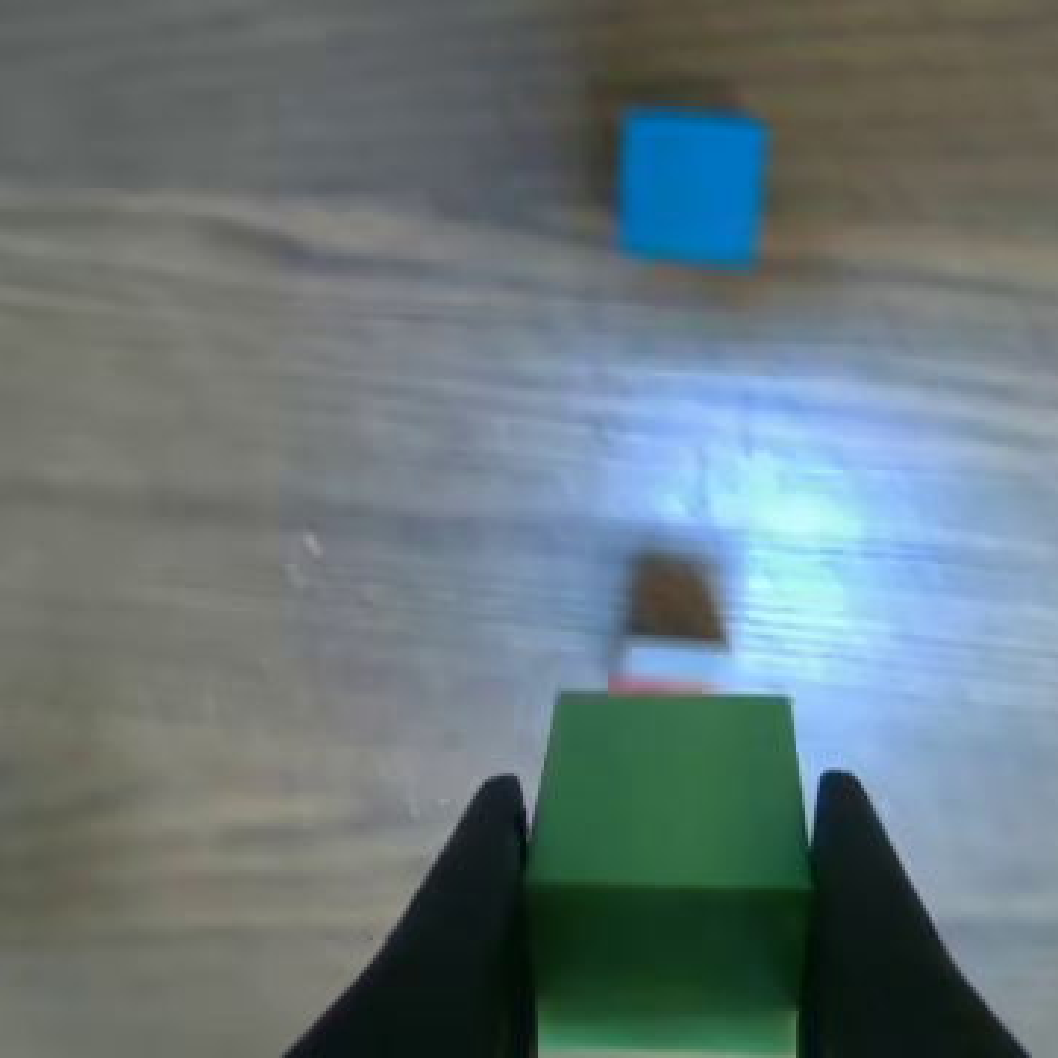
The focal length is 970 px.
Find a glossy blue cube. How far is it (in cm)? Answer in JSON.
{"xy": [692, 148], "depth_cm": 18.4}
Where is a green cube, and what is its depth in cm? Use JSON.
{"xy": [665, 868], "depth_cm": 8.3}
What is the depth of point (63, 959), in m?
0.307
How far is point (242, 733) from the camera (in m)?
0.269
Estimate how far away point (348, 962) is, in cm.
29.3
